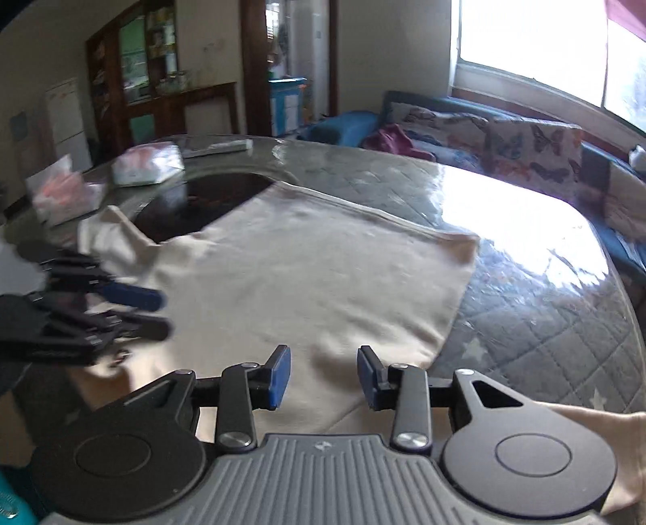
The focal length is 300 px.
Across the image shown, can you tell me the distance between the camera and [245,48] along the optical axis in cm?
179.0

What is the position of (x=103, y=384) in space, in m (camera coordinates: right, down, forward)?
(-0.154, 0.073, 0.156)

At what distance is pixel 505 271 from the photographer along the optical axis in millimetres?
275

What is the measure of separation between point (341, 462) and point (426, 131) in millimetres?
1785

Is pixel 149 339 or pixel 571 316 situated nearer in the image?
pixel 149 339

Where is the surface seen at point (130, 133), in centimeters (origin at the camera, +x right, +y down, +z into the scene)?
(-226.9, -171.2, 263.2)

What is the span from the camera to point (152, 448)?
1.87 inches

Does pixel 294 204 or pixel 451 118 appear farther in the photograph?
pixel 451 118

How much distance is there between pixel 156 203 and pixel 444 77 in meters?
1.864

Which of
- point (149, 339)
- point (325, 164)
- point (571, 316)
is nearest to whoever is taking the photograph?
point (149, 339)

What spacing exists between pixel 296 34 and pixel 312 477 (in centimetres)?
456.3

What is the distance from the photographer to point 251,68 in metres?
1.942

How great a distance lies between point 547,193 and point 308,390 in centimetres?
176.7

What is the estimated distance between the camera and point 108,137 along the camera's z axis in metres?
2.967

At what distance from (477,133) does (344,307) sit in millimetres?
1682

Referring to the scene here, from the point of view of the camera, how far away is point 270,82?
7.248 ft

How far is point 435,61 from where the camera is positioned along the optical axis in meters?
1.418

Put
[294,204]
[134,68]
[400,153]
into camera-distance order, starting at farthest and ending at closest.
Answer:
1. [134,68]
2. [400,153]
3. [294,204]

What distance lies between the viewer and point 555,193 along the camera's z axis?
1267 millimetres

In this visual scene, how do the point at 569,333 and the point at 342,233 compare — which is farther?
the point at 342,233

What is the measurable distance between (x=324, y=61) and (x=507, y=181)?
11.605ft

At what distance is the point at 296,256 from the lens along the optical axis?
28.5cm

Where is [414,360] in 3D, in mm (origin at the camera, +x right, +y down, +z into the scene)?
(60, 53, 187)
